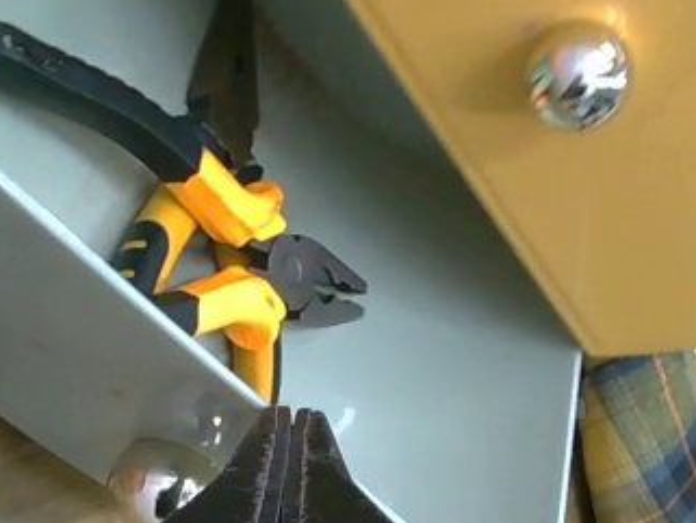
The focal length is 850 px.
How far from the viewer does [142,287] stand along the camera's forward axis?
199 mm

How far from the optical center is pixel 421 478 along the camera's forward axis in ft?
0.816

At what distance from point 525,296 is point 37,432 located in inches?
6.26

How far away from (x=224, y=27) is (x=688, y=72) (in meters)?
0.139

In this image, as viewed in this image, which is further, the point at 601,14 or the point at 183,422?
the point at 601,14

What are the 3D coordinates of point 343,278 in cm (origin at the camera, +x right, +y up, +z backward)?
(-0.1, -0.5, -25.5)

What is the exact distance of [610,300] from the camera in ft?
0.804

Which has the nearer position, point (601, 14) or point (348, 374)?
point (601, 14)

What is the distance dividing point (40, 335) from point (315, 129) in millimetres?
159

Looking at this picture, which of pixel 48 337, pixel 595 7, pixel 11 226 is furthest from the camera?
pixel 595 7

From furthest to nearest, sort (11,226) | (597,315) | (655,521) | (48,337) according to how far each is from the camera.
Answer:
(655,521) → (597,315) → (48,337) → (11,226)

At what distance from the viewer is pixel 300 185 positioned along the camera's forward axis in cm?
28.0

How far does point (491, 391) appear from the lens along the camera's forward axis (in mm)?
262

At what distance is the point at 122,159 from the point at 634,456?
336 mm

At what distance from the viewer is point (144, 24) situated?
0.241m

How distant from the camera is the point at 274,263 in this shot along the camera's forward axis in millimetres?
232

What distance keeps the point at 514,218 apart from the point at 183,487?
0.117 meters

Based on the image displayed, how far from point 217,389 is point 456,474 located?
0.414ft

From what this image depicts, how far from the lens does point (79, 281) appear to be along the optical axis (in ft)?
0.419

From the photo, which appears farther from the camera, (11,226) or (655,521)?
(655,521)

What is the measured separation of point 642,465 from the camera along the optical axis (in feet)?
1.473

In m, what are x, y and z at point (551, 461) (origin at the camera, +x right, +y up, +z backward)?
(0.059, -0.058, -0.243)

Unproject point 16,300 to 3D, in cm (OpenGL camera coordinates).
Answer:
(-5.4, -0.6, -13.7)
